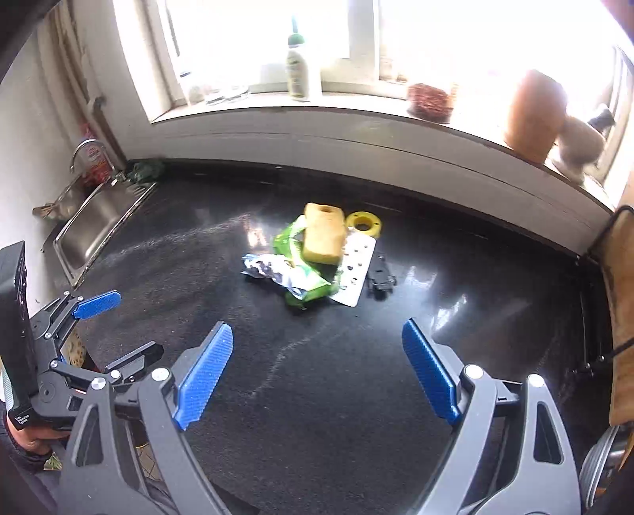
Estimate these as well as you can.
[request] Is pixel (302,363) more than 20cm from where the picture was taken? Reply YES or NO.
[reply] YES
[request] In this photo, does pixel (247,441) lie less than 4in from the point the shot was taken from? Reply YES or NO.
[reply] NO
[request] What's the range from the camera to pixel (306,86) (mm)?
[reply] Roughly 330mm
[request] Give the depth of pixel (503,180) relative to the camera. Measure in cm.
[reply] Roughly 29.1cm
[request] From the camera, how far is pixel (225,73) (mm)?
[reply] Roughly 388mm
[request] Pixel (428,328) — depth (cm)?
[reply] Roughly 29.6cm
